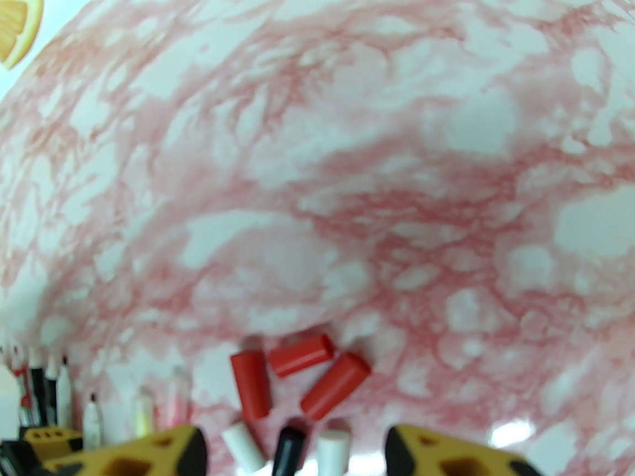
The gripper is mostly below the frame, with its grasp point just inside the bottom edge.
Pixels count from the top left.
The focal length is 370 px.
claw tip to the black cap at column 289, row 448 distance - 4.0in
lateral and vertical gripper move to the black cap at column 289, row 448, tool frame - left by 0.2in, then down by 3.3in
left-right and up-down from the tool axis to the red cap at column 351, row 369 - right by 0.9in, then down by 1.4in
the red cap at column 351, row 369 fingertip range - 3.2in
